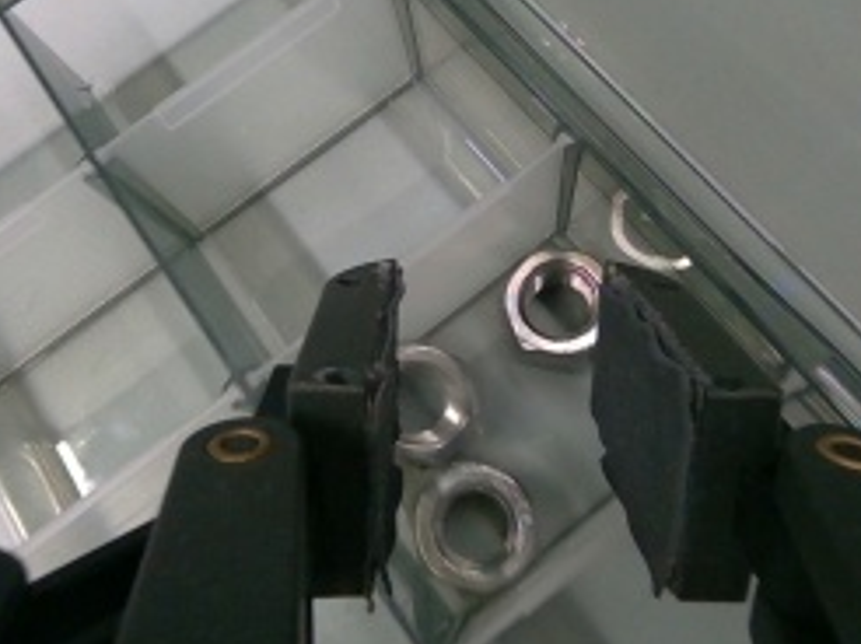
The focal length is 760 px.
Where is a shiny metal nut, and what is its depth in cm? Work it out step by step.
Pixel: (467, 481)
Opposite edges: (474, 463), (474, 589)
Size in pixels = 589 - 463 = 126 px
Real size ≈ 2.2 cm
Distance from the camera = focal length * real size / size in pixels = 760 * 2.2 / 126 = 13.3 cm
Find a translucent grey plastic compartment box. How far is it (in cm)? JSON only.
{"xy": [785, 64], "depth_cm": 16.1}
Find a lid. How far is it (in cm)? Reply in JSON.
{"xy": [859, 22], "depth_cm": 16.1}
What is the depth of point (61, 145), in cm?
17.7
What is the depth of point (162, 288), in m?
0.163
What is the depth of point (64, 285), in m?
0.147
